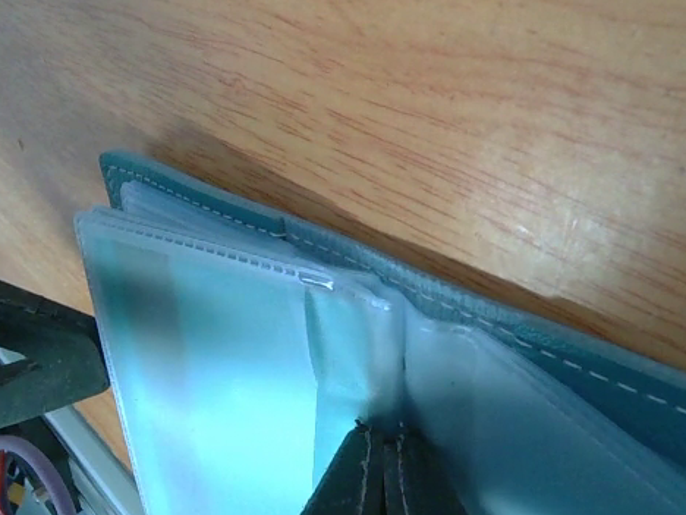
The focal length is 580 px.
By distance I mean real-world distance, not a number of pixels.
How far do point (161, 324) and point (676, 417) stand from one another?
3.27 inches

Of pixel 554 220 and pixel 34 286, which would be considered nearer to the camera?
pixel 554 220

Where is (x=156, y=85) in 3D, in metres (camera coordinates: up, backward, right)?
(0.033, -0.114, -0.036)

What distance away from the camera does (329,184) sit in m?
0.088

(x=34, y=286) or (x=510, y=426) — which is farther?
(x=34, y=286)

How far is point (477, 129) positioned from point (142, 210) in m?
0.072

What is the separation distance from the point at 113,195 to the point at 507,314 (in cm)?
9.1

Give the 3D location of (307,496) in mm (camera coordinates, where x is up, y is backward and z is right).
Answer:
(-44, -107, -6)

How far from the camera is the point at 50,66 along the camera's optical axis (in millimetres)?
147

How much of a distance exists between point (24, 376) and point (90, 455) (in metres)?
0.172

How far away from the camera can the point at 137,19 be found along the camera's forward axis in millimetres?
110

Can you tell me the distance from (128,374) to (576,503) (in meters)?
0.087

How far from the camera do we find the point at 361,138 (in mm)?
80

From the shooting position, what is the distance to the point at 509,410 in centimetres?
7.1

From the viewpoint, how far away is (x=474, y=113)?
0.065 meters

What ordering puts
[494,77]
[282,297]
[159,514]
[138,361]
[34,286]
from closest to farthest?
[494,77] → [282,297] → [138,361] → [159,514] → [34,286]

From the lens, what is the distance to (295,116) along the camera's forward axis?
8.8 cm

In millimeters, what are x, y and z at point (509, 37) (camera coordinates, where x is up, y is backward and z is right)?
(23, -59, 18)

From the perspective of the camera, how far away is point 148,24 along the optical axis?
10.8 centimetres

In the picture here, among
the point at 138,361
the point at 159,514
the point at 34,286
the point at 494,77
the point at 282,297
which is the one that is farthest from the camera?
the point at 34,286

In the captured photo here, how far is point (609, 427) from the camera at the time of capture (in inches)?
2.52

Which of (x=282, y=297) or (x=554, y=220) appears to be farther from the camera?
(x=282, y=297)

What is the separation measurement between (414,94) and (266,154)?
3.4cm
